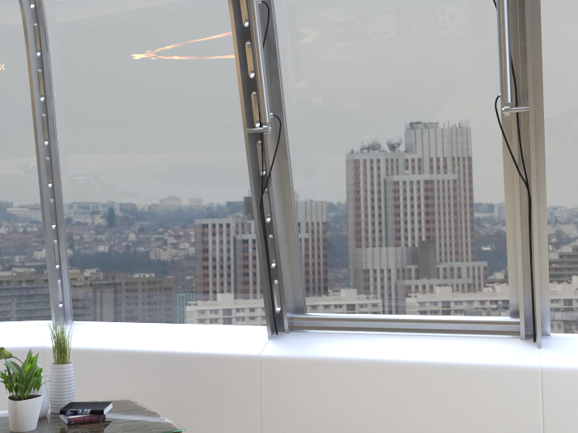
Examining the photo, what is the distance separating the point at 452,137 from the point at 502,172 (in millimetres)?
339

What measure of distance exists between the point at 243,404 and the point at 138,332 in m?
0.95

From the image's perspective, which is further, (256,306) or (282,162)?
(256,306)

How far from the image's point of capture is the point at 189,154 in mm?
4645

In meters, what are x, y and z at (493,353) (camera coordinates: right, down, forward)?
(1.10, 0.74, 3.97)

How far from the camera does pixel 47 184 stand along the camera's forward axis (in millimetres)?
4825

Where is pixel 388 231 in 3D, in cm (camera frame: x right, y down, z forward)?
(60, 9, 439)

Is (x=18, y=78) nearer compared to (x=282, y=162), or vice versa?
(x=282, y=162)

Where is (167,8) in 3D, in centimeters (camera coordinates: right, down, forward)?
(-76, -130, 443)

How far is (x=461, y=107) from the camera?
13.4 ft

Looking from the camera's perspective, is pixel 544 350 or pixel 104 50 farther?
pixel 104 50

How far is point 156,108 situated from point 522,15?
226 cm

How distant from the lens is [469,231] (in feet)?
13.9

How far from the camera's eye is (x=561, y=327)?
13.9 feet

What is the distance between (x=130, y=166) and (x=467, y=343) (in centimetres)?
242

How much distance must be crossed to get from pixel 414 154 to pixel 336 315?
109 centimetres

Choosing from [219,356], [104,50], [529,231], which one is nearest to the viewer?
[529,231]

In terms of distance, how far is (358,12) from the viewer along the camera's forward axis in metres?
4.12

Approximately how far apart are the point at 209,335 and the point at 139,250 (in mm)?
818

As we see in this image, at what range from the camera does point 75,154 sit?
4897 mm

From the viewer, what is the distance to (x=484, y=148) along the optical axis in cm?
411

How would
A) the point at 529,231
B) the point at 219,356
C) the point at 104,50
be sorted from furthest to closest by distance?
the point at 104,50, the point at 219,356, the point at 529,231

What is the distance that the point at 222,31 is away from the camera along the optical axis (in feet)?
14.4
